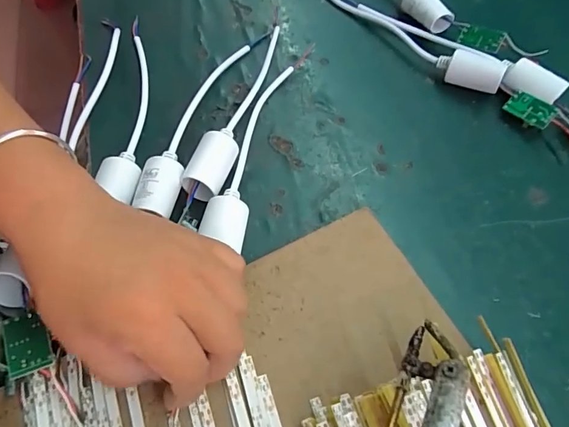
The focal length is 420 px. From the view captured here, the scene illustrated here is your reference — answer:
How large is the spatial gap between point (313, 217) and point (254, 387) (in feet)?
0.39

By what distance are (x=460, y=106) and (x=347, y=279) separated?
0.19 meters

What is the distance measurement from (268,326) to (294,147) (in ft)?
0.45

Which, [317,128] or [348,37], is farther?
[348,37]

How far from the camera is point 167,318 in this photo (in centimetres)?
19.6

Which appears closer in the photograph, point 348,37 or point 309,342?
point 309,342

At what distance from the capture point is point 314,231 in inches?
11.48

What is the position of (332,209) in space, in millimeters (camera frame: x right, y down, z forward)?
(34, -3, 302)

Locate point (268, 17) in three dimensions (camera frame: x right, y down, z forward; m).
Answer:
(-0.015, -0.181, 0.387)

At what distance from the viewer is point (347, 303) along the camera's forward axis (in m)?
0.27

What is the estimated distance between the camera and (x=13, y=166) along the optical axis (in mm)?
209

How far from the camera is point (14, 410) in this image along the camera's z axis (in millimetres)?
231

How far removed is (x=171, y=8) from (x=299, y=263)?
275mm

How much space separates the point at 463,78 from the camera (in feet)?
1.16

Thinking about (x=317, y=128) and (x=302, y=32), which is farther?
(x=302, y=32)

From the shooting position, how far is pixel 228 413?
0.766 ft

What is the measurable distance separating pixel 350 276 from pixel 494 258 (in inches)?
4.04

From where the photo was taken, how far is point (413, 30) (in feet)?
1.25

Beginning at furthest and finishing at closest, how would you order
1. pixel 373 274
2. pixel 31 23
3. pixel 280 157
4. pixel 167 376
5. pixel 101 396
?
pixel 31 23, pixel 280 157, pixel 373 274, pixel 101 396, pixel 167 376

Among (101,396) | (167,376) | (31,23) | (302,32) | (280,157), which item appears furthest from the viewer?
(31,23)

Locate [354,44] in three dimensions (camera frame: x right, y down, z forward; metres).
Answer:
(0.063, -0.152, 0.378)

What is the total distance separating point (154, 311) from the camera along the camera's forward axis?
19.3cm

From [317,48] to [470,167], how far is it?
16.2cm
